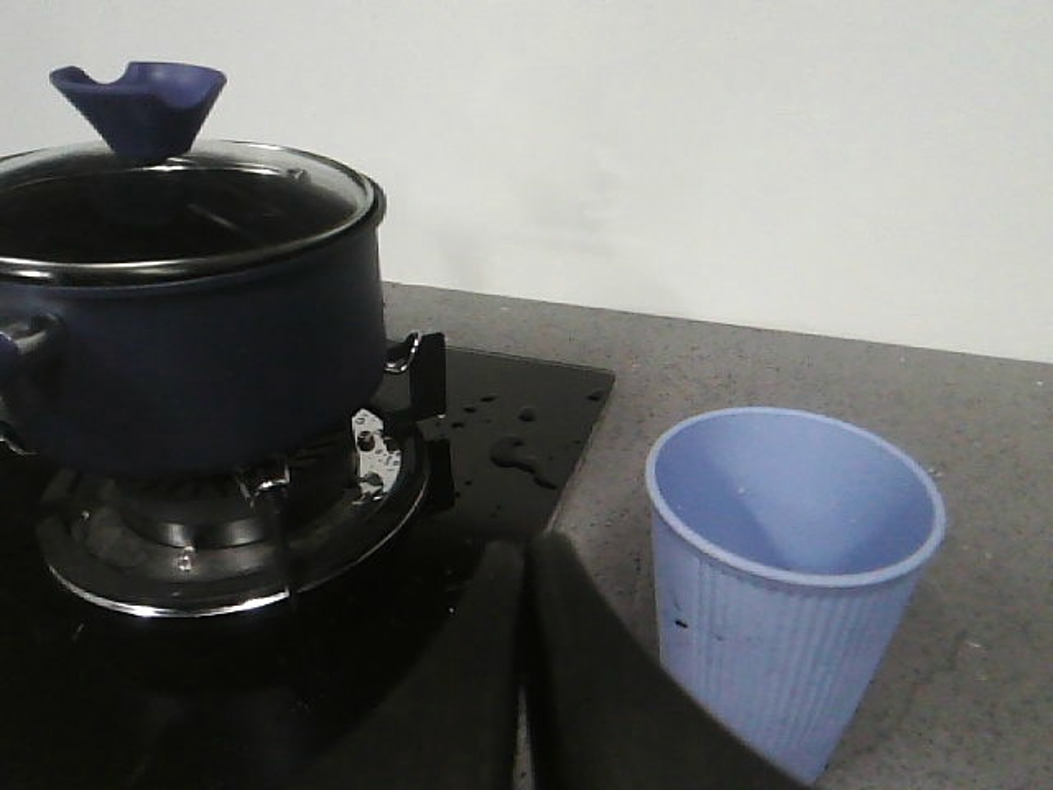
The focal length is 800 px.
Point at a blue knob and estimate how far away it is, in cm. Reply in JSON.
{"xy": [140, 107], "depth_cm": 30.7}
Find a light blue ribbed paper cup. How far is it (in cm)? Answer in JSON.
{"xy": [790, 576], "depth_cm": 20.8}
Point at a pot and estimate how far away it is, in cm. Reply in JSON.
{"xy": [183, 353], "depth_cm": 28.6}
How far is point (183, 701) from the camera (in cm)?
29.3
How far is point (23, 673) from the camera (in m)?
0.304
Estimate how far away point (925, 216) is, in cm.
51.6
